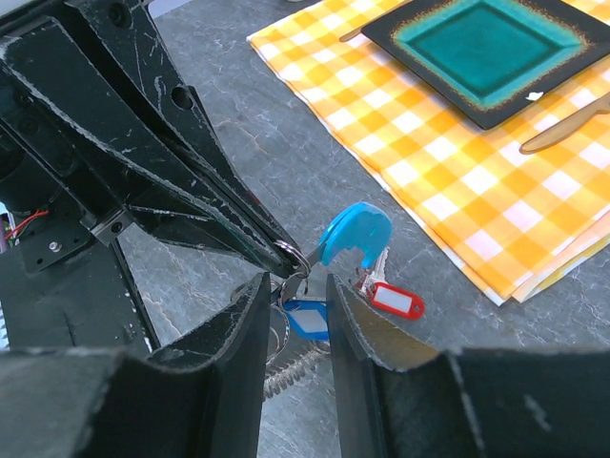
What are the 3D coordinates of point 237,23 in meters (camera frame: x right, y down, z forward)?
(-0.095, -0.299, 0.537)

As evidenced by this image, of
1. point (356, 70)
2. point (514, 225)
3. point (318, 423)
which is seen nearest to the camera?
point (318, 423)

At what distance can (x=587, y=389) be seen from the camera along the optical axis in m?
0.032

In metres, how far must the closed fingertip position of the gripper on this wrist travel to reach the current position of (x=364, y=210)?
0.052

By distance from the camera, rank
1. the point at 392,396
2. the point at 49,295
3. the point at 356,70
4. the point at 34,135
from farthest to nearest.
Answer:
the point at 356,70 → the point at 49,295 → the point at 34,135 → the point at 392,396

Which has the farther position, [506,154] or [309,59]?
[309,59]

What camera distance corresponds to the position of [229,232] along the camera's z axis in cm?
15.7

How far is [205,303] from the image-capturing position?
0.339 metres

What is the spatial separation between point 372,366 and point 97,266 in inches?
14.84

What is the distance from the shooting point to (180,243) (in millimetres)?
180

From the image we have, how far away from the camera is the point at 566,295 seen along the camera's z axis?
0.301 metres

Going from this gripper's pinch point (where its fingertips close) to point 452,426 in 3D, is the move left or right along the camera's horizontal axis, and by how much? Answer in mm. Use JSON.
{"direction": "right", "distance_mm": 16}

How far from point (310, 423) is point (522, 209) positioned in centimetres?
26.1

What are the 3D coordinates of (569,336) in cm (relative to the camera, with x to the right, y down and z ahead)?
(20.7, 8.3, 28.6)

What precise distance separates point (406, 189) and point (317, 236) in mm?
96

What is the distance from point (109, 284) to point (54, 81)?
0.283m

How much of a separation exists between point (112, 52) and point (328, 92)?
339 mm

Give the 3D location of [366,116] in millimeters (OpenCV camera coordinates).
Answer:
(70, -125, 411)

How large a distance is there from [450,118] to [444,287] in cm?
18.8

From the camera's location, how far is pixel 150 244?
377 millimetres

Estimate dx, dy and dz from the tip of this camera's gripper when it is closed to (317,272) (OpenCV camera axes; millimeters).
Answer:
(15, 18, 189)

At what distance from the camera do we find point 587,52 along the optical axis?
397mm

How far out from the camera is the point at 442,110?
40.1 cm

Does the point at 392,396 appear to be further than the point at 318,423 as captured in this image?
No

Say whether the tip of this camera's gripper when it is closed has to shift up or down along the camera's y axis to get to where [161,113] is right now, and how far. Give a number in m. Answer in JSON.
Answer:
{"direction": "up", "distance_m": 0.065}

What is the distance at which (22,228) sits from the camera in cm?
39.0

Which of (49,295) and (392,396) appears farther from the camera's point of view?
(49,295)
